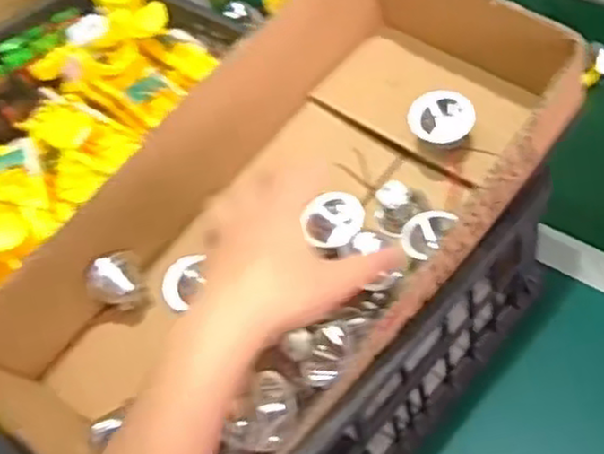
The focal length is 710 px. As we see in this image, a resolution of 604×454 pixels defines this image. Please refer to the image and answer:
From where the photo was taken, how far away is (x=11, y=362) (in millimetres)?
537

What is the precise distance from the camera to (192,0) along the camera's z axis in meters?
0.813

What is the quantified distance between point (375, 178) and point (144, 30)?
1.008 ft

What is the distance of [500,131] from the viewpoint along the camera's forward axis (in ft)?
1.754

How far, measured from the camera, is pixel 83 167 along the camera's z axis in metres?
0.695

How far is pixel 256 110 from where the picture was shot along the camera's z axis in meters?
0.575

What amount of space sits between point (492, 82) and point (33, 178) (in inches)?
16.61

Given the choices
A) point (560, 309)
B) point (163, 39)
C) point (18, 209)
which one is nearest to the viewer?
point (560, 309)

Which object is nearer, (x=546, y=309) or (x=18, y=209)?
(x=546, y=309)

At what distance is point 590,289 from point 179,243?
35.0 cm

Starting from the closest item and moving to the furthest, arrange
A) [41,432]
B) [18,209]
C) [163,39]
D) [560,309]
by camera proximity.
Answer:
[41,432] < [560,309] < [18,209] < [163,39]

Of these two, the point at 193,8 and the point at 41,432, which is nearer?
the point at 41,432

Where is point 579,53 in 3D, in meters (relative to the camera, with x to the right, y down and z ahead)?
(0.190, -0.120, 0.470)

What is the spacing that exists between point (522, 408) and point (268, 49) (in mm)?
340

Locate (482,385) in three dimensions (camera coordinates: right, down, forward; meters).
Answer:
(0.145, 0.127, 0.551)

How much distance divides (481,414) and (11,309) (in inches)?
13.37

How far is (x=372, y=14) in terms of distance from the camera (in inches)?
24.36

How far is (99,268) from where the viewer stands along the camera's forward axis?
54.3 cm

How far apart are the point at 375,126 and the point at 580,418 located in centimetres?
28.8

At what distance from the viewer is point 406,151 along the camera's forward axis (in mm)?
573

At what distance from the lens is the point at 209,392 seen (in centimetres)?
35.6

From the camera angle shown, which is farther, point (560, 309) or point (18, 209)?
point (18, 209)

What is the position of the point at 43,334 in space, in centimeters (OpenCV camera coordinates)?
(-17.5, 7.7, 54.5)
